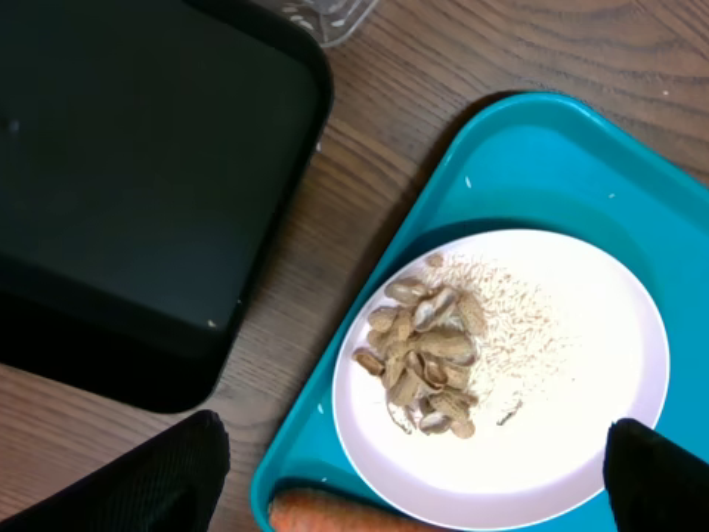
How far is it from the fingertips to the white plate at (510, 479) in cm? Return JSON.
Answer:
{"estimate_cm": 23.2}
